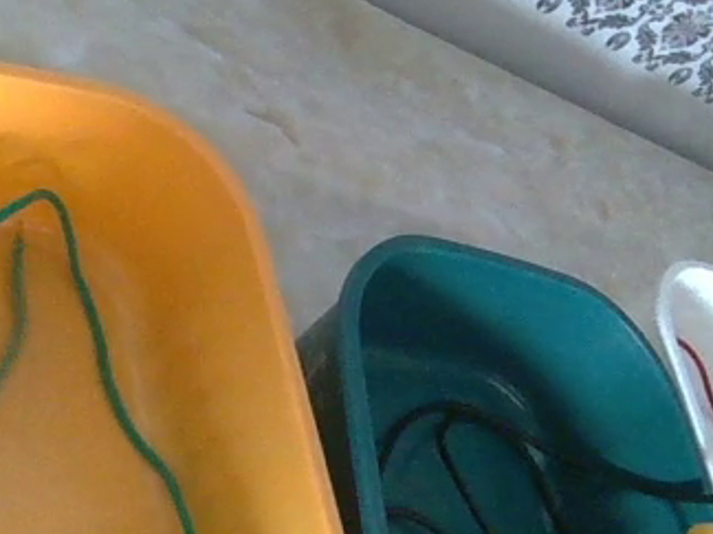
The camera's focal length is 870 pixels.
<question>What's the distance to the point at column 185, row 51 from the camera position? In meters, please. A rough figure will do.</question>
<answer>0.37 meters.</answer>
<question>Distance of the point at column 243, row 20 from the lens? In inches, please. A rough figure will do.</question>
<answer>16 inches.</answer>
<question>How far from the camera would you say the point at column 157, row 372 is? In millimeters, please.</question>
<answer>276 millimeters.</answer>
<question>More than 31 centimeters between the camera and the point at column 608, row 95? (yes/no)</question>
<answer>Yes.</answer>
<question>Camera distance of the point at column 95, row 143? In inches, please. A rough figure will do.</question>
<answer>10 inches.</answer>
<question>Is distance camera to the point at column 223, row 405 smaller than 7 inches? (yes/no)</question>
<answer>No.</answer>
